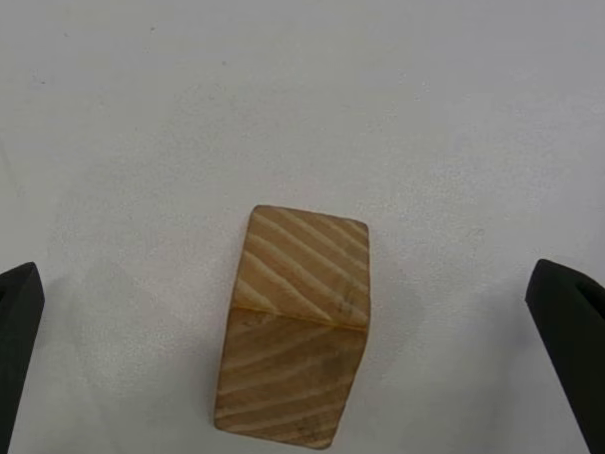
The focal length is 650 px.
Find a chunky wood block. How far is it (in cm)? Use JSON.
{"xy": [302, 287], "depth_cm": 11.5}
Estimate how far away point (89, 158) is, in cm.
13.6
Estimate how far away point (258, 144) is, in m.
0.136
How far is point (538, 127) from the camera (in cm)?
13.7
